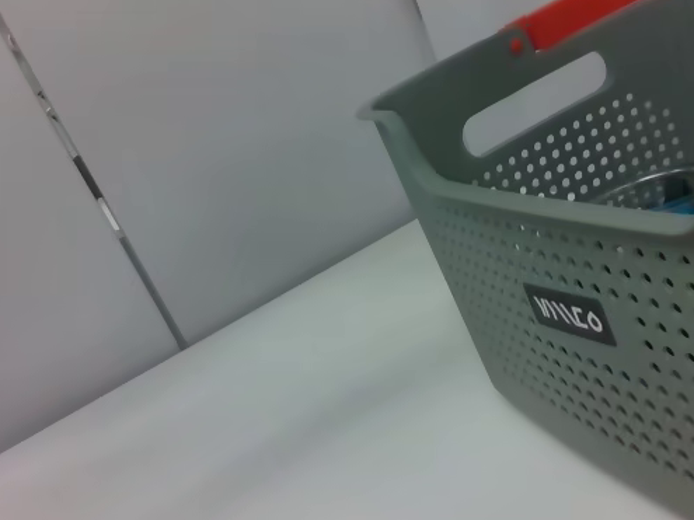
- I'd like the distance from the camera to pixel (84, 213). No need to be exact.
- about 83 centimeters
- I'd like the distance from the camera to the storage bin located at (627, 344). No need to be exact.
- about 33 centimeters
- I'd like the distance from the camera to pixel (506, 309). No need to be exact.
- about 42 centimeters
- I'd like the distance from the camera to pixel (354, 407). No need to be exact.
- about 60 centimeters
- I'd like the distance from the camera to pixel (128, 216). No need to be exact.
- about 84 centimeters
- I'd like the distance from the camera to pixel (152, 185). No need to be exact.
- about 84 centimeters
